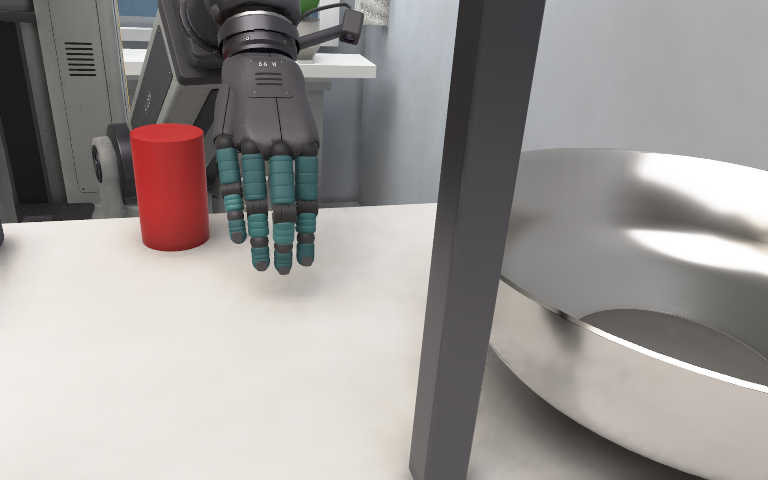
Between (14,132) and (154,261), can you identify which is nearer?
(154,261)

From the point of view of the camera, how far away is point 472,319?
264mm

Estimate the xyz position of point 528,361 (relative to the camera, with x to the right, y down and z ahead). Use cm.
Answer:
(7.4, 6.3, 31.1)

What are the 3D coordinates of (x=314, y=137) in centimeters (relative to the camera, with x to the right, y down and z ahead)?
(-5.2, -7.7, 45.2)

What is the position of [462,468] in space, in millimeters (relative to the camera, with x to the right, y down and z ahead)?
(39, 115, 304)

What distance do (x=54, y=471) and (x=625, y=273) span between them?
0.430 metres

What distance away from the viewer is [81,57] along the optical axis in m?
0.951

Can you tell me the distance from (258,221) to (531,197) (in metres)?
0.225

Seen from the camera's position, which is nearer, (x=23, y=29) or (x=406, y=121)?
(x=23, y=29)

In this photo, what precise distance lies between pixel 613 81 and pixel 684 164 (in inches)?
17.92

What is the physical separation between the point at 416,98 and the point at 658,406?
1.598 metres

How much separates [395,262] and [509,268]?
114 mm

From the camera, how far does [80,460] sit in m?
0.317

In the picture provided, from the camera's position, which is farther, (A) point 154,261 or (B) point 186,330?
(A) point 154,261

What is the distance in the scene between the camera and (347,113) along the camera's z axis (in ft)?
7.842

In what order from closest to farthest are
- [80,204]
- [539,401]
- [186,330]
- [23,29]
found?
[539,401], [186,330], [23,29], [80,204]

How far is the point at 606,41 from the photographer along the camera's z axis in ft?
3.070

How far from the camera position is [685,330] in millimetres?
459

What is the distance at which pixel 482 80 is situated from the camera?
0.217 m

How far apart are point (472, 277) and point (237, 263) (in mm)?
317

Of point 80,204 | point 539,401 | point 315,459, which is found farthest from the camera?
point 80,204

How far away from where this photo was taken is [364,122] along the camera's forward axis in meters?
2.375

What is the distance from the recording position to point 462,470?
30.4 cm
